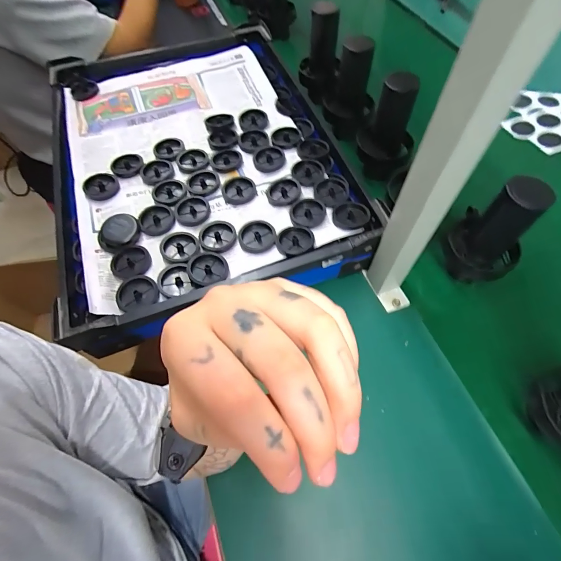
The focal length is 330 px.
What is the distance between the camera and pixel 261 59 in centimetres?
69.4

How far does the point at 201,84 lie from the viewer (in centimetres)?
65.8

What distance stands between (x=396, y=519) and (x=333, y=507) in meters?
0.08

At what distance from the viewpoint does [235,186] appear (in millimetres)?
528

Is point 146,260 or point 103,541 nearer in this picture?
point 103,541

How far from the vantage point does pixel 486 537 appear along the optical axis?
0.38 metres

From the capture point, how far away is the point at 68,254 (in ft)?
1.55

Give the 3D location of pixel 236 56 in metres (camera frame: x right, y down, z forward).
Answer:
(-0.092, -0.465, 0.689)

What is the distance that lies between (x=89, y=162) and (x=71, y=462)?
1.550 ft

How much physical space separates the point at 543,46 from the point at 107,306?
47.6 centimetres

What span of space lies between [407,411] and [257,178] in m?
0.42

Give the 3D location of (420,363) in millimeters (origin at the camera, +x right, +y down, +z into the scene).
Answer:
(195, 116, 464)

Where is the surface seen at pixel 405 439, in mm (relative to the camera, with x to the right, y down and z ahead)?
(170, 216, 449)

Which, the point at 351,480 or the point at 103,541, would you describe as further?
the point at 351,480

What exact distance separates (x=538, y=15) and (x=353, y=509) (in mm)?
524

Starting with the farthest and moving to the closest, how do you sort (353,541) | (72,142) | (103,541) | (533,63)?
(72,142), (353,541), (103,541), (533,63)

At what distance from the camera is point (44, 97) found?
2.268 feet

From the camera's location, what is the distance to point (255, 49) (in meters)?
0.73

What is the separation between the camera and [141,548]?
29.4cm

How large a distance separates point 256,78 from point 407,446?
70.0cm

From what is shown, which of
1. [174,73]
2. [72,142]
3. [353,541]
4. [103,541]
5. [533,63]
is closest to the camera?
[533,63]

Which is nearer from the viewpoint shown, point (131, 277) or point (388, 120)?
point (131, 277)

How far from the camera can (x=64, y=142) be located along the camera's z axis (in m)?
0.57
